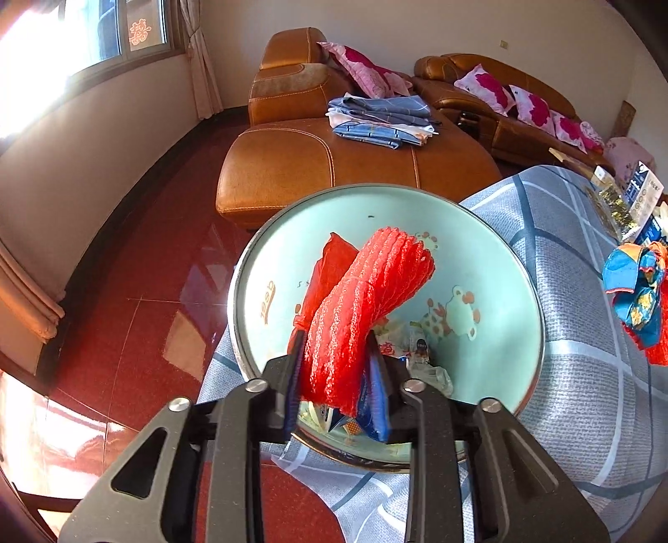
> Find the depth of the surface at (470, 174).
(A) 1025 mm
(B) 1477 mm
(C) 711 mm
C
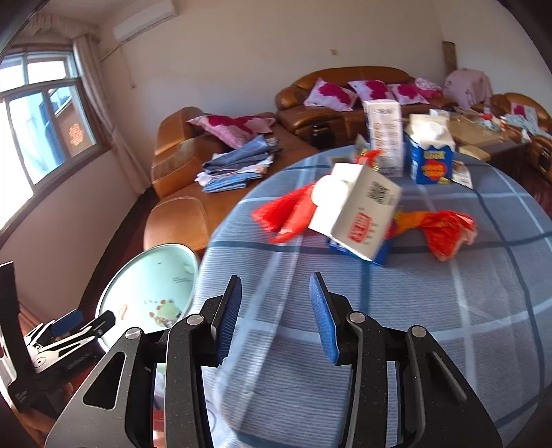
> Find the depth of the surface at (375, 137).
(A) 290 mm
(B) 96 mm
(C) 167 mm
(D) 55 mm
A
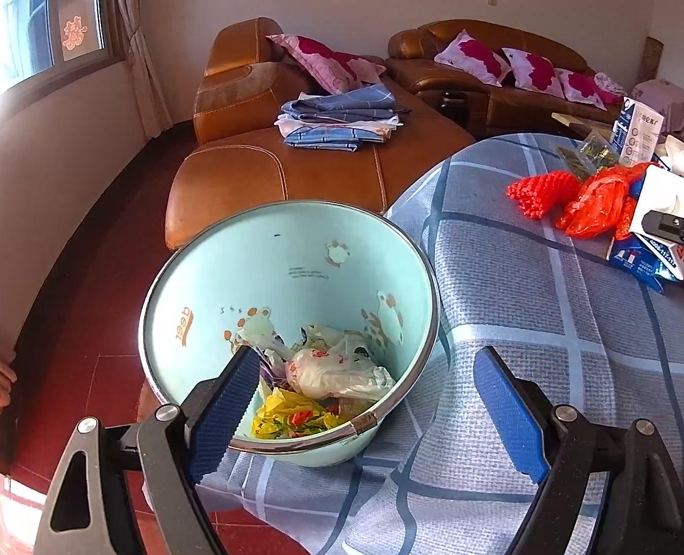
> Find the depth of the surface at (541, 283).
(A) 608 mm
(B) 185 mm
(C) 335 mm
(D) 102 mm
B
